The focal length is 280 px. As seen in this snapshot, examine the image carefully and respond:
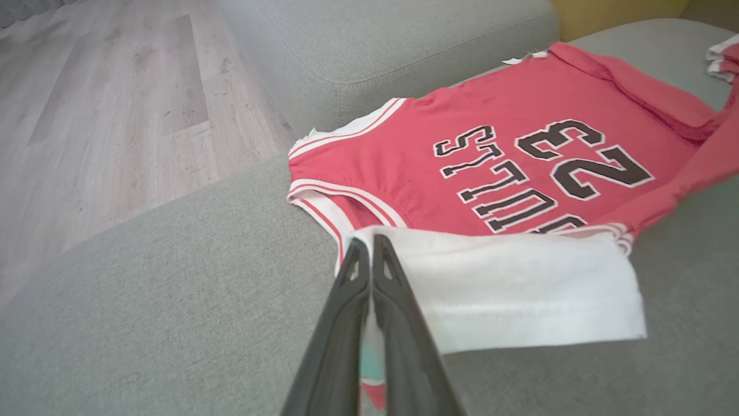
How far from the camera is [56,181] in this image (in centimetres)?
88.3

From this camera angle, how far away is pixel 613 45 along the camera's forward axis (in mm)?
379

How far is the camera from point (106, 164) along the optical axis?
90.1cm

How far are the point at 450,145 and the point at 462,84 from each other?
0.401 feet

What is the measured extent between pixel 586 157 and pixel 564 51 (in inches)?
8.36

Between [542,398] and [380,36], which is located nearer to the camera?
[542,398]

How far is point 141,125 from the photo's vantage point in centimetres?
101.0

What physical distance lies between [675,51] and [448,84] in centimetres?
31.2

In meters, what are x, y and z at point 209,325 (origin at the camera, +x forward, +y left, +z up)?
(0.203, 0.116, -0.077)

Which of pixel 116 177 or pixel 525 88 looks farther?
pixel 116 177

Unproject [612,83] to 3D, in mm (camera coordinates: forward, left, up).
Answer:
(308, -276, 155)

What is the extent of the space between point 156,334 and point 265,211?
0.126 meters

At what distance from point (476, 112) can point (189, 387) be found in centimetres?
34.9

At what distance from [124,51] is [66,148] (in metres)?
0.783

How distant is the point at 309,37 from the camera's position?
20.12 inches

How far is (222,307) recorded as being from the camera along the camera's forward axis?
209mm

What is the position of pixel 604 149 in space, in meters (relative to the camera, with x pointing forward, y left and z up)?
(0.246, -0.211, 0.063)

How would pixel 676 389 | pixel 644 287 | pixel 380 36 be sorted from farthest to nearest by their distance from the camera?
pixel 380 36, pixel 644 287, pixel 676 389

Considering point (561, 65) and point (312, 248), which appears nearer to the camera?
point (312, 248)

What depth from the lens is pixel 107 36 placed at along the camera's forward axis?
1.575 meters

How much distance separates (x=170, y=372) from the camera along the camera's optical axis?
0.187 m

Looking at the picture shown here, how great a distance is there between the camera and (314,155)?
291mm

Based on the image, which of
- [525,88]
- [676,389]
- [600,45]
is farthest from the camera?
[600,45]
